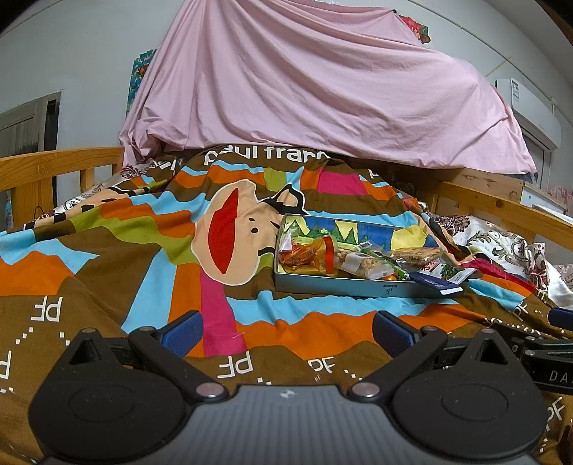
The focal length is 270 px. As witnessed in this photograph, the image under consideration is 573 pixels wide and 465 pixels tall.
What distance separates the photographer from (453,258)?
0.502 meters

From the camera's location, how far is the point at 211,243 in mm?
479

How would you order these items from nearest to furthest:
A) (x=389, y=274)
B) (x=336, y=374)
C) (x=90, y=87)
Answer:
(x=336, y=374) → (x=389, y=274) → (x=90, y=87)

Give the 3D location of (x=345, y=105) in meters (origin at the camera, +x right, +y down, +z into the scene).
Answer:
(0.189, -0.473, 0.772)

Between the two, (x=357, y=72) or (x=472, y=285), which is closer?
(x=472, y=285)

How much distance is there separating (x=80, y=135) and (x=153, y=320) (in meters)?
1.295

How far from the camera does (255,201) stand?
60.1cm

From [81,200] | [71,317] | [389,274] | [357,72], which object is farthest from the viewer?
[357,72]

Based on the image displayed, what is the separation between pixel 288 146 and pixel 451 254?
1.849 ft

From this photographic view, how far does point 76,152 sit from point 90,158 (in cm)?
7.6

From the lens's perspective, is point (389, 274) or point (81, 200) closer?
point (389, 274)

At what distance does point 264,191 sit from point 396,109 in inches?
20.88

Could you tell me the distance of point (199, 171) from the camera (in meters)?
0.665

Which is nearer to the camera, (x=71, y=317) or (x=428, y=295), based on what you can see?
(x=71, y=317)

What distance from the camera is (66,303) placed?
0.163 m

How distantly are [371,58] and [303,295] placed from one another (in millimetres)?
850

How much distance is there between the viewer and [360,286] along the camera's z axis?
1.306 ft

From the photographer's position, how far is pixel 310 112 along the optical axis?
80.6 centimetres

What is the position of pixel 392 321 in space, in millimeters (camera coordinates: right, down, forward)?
(46, 32, 109)

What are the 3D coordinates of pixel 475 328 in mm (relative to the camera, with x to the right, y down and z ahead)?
(266, 114, 297)

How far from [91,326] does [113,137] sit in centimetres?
119.8

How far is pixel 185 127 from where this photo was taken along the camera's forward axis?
2.732ft

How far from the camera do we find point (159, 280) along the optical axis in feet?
1.061
